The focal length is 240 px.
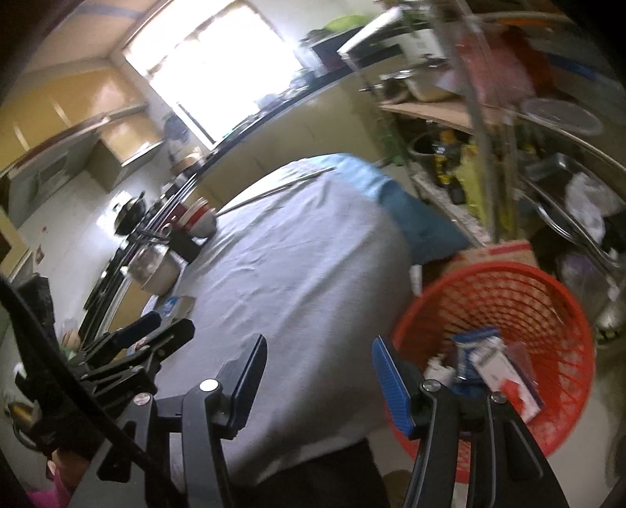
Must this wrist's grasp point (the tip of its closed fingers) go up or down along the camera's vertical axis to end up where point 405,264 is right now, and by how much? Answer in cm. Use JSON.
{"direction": "up", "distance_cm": 4.9}

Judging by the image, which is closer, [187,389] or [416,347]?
[416,347]

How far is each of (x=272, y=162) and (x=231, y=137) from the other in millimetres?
387

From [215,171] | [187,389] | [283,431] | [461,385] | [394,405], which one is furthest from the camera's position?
[215,171]

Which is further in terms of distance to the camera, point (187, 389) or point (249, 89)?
point (249, 89)

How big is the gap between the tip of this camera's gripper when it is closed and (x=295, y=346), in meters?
0.133

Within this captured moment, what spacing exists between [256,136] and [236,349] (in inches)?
60.29

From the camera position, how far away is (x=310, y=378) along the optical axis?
219 millimetres

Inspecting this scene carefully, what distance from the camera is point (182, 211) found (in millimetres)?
1254

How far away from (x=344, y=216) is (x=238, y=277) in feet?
0.736

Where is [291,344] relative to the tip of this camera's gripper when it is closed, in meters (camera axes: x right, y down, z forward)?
(-0.029, 0.040, 0.131)

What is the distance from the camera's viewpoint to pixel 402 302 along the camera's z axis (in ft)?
0.879

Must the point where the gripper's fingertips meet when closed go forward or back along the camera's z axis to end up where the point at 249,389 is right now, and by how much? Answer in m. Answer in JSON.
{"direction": "back", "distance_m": 0.044}

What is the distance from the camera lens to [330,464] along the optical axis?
0.199m

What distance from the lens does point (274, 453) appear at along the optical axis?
20.0 centimetres

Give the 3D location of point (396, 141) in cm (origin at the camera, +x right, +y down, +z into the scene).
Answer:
(36.9, -61.5, 93.8)

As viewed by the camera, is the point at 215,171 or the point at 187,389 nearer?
the point at 187,389

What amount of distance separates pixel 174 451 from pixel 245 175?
5.497 feet

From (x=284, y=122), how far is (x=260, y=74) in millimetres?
806

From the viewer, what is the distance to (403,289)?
0.885 ft

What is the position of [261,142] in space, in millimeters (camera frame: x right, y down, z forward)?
(-372, -905, 1420)

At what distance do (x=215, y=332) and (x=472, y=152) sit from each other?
0.756 metres

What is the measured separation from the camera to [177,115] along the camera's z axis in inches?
61.46

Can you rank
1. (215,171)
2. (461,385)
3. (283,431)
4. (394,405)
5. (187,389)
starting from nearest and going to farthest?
(394,405) → (283,431) → (461,385) → (187,389) → (215,171)

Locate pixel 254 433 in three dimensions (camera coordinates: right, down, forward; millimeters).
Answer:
(-66, 168, 210)

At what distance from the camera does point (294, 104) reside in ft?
4.149

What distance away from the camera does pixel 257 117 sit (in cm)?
148.6
